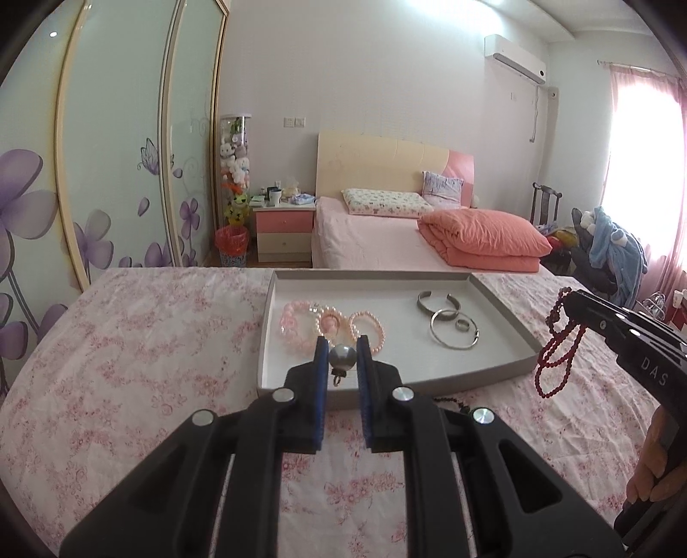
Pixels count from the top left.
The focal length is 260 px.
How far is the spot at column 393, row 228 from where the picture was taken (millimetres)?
about 1627mm
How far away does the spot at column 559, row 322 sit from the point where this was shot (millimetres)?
about 349mm
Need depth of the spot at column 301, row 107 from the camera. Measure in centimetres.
about 179.2cm
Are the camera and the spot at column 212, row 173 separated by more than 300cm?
no
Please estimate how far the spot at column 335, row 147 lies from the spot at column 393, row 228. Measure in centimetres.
about 89.5cm
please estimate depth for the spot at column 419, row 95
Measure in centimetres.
about 183.5cm
